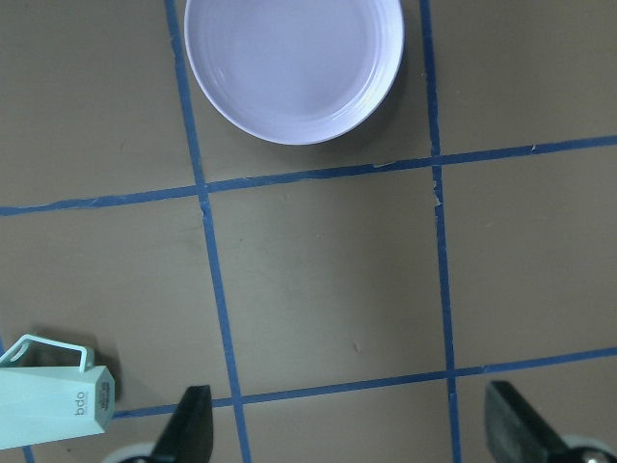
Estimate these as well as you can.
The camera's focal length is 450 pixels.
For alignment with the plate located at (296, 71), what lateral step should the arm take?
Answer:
2.9 cm left
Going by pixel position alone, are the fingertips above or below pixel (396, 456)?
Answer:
above
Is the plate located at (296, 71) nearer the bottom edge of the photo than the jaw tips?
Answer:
no
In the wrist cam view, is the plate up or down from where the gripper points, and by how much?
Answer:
18.2 cm up
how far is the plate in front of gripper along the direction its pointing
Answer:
29.8 cm
